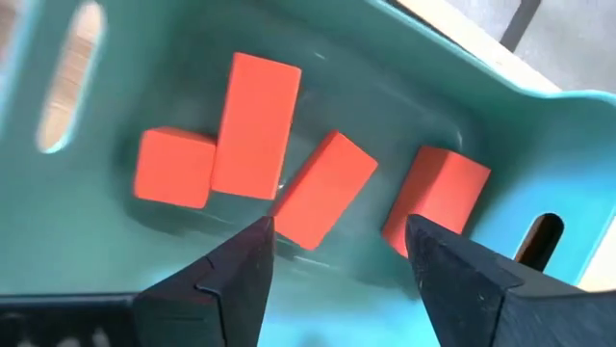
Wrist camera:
Q: Hauling the red block at <264, 80> over to the orange-red block at <446, 179>, which side of the red block at <264, 80> is the leading side, left or right?
A: right
Q: Between the claim that the red block at <264, 80> is further left than the orange-red block at <446, 179> and the claim that the orange-red block at <446, 179> is further left than the red block at <264, 80>, which is mistaken, the first claim or the second claim?
A: the second claim
